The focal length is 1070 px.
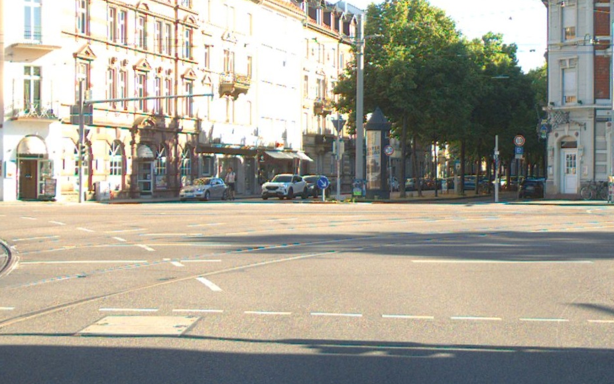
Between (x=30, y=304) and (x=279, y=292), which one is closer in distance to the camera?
(x=30, y=304)

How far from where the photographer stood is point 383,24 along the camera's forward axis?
69.3 m

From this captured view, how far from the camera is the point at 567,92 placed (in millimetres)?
58522

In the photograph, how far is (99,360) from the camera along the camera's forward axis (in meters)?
8.05

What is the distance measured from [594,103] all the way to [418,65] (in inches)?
581

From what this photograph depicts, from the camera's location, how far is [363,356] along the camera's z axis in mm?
8413

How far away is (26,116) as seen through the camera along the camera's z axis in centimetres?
5839

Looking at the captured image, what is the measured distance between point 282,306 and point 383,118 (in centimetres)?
5422

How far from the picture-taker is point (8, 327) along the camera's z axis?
9.76 metres

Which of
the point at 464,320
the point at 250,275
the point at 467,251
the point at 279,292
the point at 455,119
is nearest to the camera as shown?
the point at 464,320

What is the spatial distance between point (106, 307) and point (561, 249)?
10360 mm

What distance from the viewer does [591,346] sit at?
29.5ft

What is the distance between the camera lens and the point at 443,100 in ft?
223

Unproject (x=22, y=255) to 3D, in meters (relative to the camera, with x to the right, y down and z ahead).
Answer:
(-4.60, 0.98, 17.67)

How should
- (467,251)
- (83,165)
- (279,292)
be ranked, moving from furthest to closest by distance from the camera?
(83,165) → (467,251) → (279,292)

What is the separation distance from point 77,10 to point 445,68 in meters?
23.0

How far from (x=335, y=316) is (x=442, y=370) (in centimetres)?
271

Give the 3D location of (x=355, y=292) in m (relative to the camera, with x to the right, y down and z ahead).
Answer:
(0.57, 1.12, 12.63)

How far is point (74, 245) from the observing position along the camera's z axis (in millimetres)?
19828

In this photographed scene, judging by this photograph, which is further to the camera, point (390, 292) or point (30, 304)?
point (390, 292)

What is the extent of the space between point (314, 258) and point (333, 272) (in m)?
2.27

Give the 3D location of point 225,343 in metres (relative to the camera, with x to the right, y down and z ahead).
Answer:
(-0.67, 1.20, 8.96)

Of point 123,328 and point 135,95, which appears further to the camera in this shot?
point 135,95
